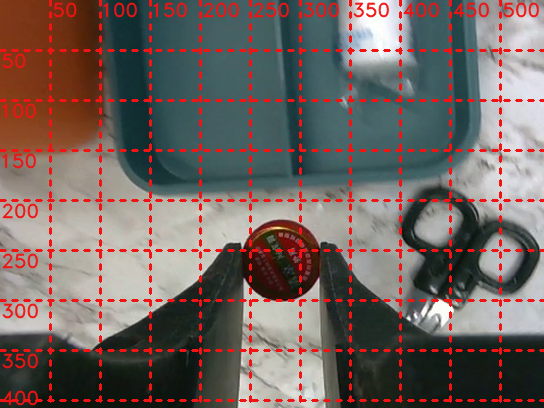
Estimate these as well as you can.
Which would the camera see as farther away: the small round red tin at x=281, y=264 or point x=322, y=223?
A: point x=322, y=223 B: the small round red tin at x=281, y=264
A
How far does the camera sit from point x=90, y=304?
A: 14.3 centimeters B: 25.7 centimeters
B
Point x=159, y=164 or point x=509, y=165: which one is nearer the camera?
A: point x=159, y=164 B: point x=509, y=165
B
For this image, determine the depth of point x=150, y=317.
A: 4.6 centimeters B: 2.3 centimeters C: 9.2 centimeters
C
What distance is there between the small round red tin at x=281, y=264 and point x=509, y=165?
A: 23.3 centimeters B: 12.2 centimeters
B
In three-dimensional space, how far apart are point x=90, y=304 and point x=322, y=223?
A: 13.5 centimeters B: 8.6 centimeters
A
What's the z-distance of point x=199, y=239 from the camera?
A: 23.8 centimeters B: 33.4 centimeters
A
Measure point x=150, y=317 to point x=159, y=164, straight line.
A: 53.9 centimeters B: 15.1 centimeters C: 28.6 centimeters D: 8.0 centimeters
B
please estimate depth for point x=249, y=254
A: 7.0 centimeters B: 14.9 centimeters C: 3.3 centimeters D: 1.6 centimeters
B
